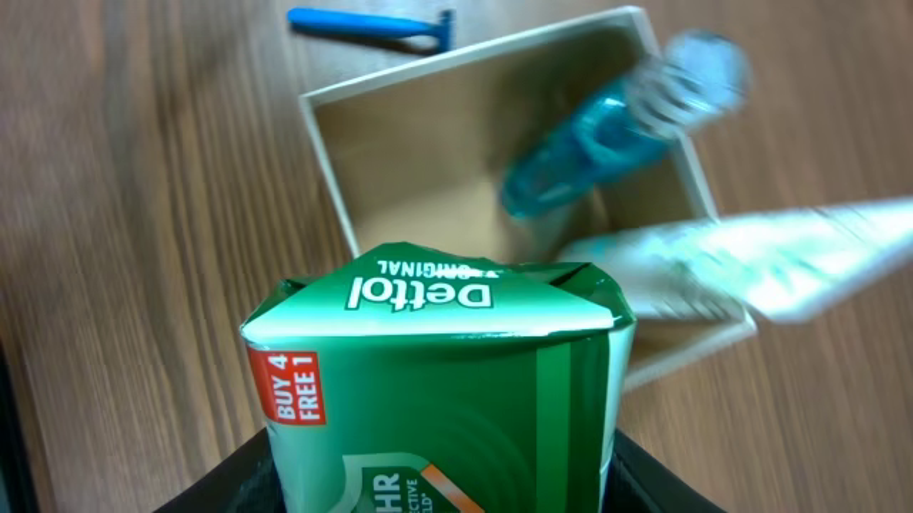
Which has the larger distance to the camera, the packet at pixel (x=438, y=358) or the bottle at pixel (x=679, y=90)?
the bottle
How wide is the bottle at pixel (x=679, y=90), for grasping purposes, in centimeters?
approximately 4.0 centimeters
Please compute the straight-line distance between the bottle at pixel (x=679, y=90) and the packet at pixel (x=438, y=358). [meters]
approximately 0.158 meters
